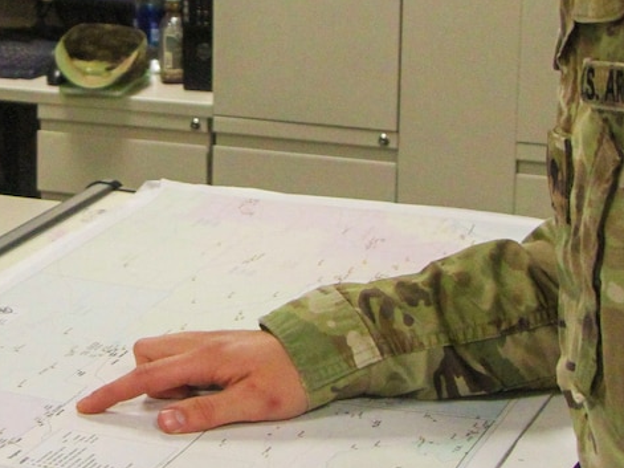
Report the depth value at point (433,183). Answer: 4.27m.
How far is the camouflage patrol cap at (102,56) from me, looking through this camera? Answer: 4.50m.
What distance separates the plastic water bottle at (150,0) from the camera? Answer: 4.66m.
